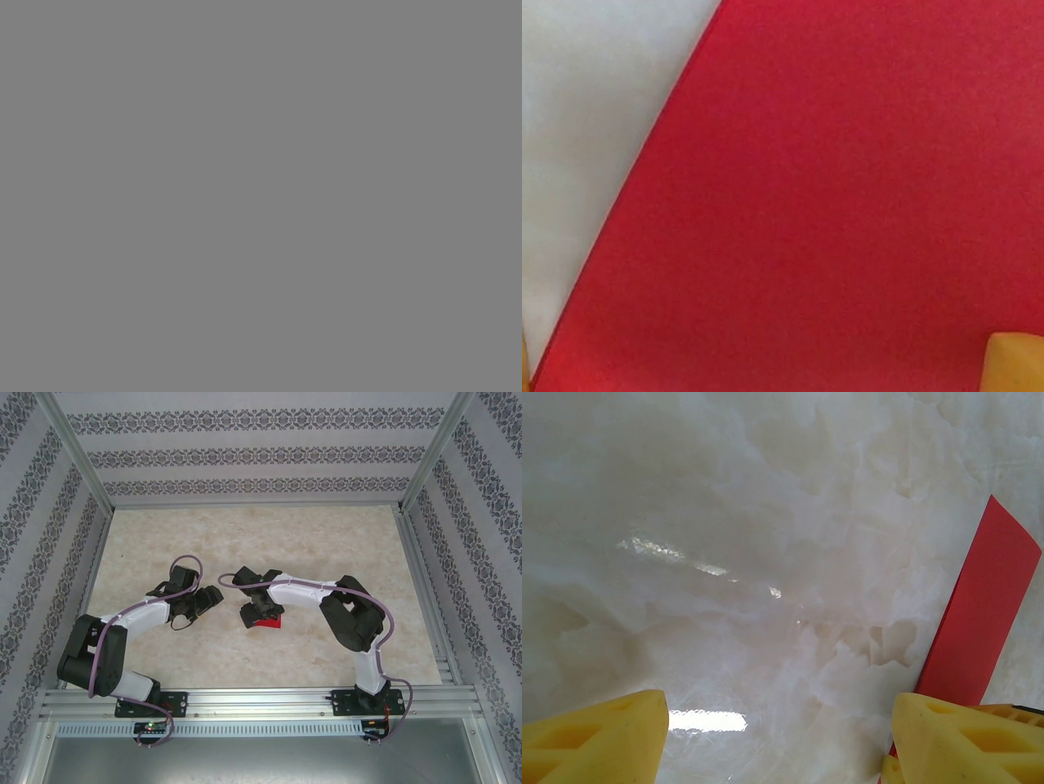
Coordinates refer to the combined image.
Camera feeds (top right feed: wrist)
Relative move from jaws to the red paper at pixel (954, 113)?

right by 25 mm / up by 41 mm / forward by 3 mm

